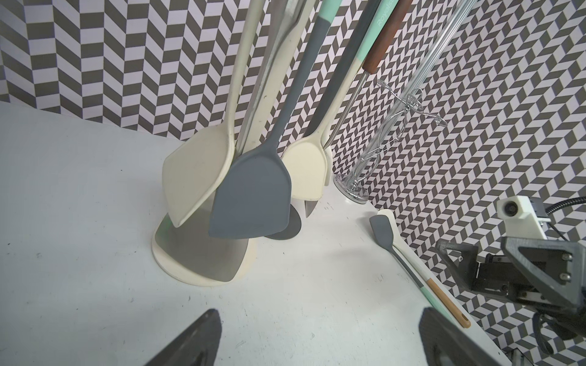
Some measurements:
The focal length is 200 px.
tool tip to the spatula at (196,165) (inches) = 6.8
